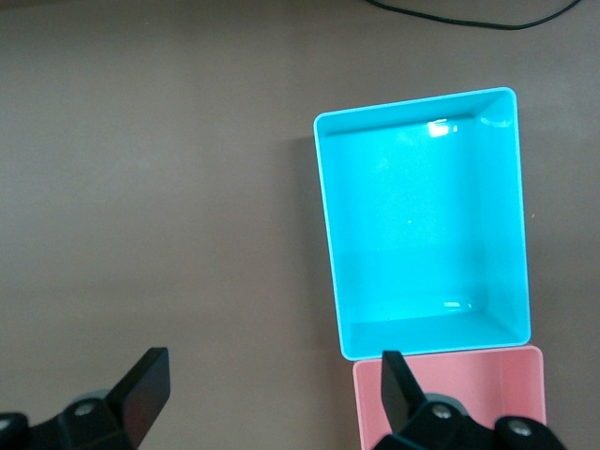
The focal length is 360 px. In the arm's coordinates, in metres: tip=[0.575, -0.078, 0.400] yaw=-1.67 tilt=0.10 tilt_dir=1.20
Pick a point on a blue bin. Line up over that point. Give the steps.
Blue bin: at (335, 254)
Going straight down, the gripper lands at: (318, 241)
Gap right in the picture ≈ 0.025 m
Gap up in the picture ≈ -0.009 m
Picture right, in the arm's axes = (cos(yaw), sin(yaw)) = (cos(-1.67), sin(-1.67)) = (-0.099, -0.995)
Picture up, in the arm's axes = (-sin(yaw), cos(yaw)) = (0.995, -0.099)
Move = gap right × picture right + gap up × picture up = 0.025 × (-0.099, -0.995) + (-0.009) × (0.995, -0.099) = (-0.011, -0.024) m
New position = tip + move = (0.575, -0.078) + (-0.011, -0.024) = (0.564, -0.102) m
Length of the move = √((-0.011)² + (-0.024)²) = 0.026 m
Lined up before moving (within 0.02 m)? 0.026 ≥ 0.02, so no
